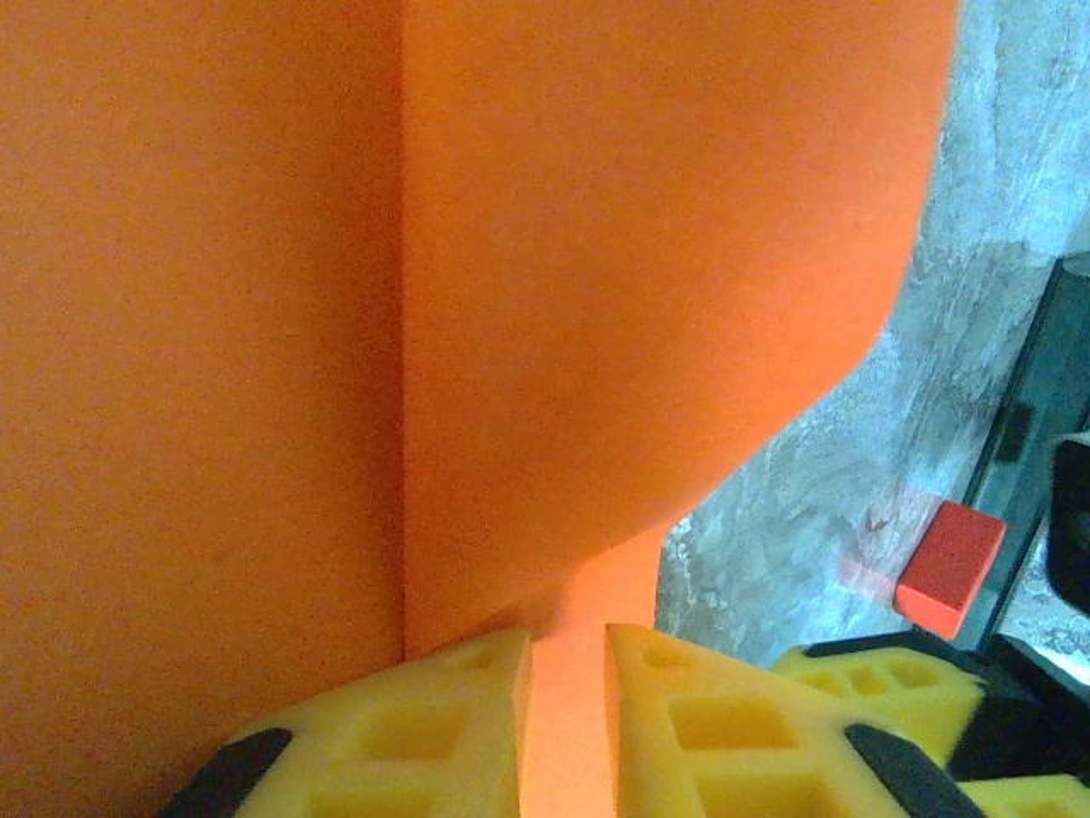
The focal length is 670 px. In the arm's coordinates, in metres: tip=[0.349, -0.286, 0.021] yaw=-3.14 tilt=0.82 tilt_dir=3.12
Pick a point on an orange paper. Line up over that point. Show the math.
Orange paper: pixel (596, 258)
Spot straight below the gripper: (544, 648)
Error right in the picture: about 0.009 m
Error up in the picture: about 0.054 m
Picture right, in the arm's axes = (cos(yaw), sin(yaw)) = (cos(-3.14), sin(-3.14)) = (-1.000, -0.002)
Picture up, in the arm's axes = (-sin(yaw), cos(yaw)) = (0.002, -1.000)
Move = error right * picture right + error up * picture up = 0.009 * (-1.000, -0.002) + 0.054 * (0.002, -1.000) = (-0.009, -0.054) m
New position = tip + move = (0.349, -0.286) + (-0.009, -0.054) = (0.340, -0.340) m
Distance to move = sqrt((-0.009)^2 + (-0.054)^2) = 0.055 m
Lined up before the move (within 0.02 m)? 0.055 >= 0.02, so no
